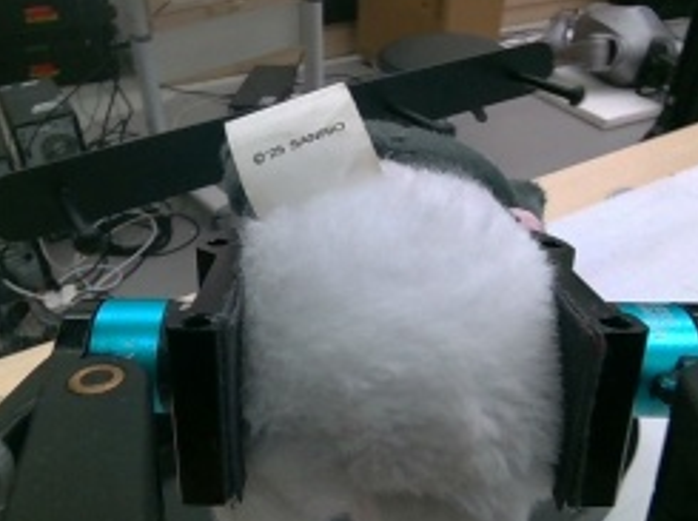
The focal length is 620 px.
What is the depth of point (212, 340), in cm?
7.4
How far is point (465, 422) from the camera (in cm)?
7.5
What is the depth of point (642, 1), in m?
3.00
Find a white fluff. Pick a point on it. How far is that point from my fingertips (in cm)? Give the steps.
Where the fingertips would meet: at (372, 285), depth ≈ 11.4 cm
White fluff: at (386, 360), depth ≈ 7.7 cm
Ahead = object depth - fingertip depth = 7.7 - 11.4 = -3.7 cm
Right of the fingertips ≈ -0.1 cm
Down from the fingertips ≈ 0.7 cm
Straight-line distance = √(ahead² + right² + down²) = √((-3.7)² + (-0.1)² + 0.7²) = 3.8 cm
